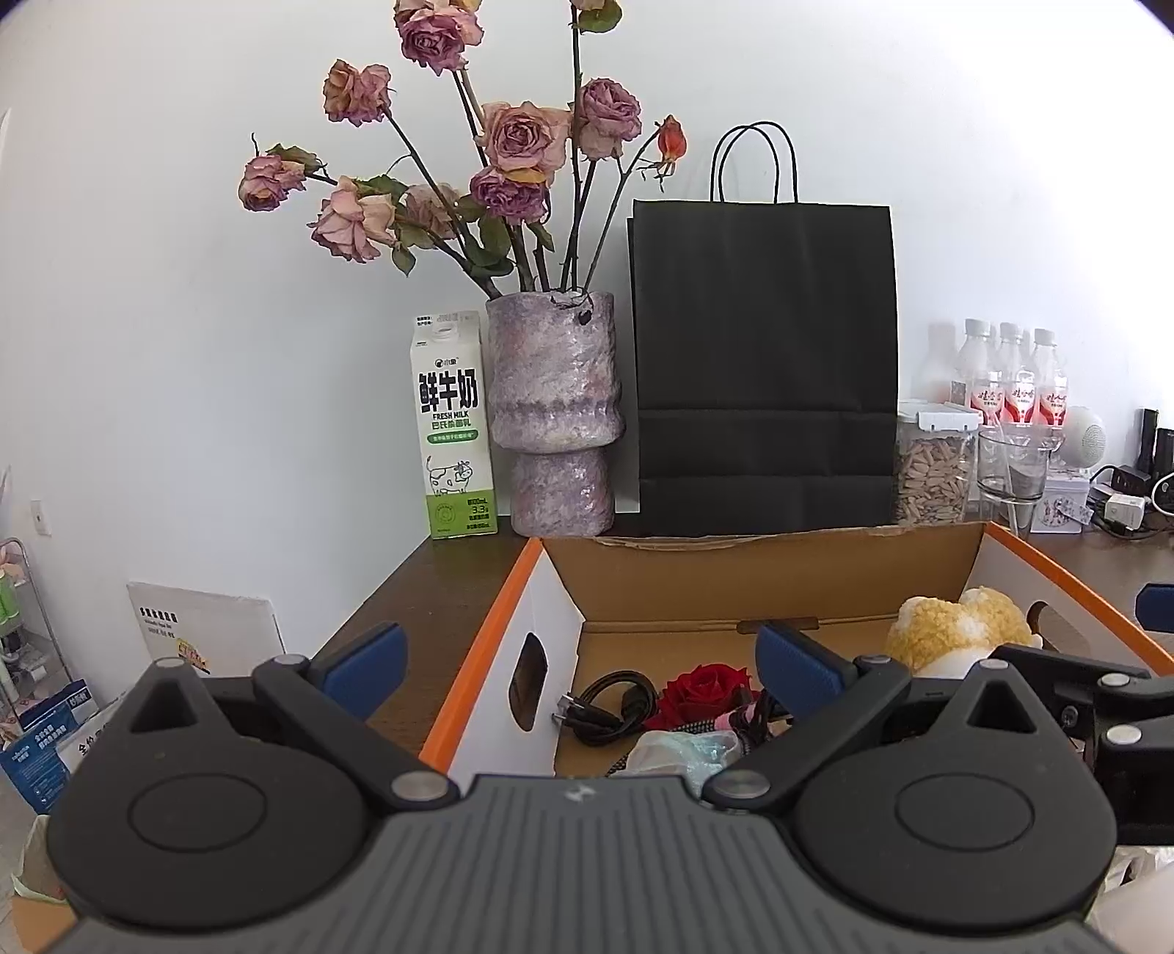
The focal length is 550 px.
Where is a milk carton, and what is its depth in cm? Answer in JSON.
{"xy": [446, 346], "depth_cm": 52.1}
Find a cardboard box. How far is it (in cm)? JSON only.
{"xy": [580, 610], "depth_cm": 36.7}
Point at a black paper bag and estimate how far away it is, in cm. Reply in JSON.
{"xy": [764, 310], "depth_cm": 46.6}
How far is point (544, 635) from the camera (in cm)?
29.7
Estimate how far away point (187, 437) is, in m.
0.698
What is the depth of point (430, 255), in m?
0.588
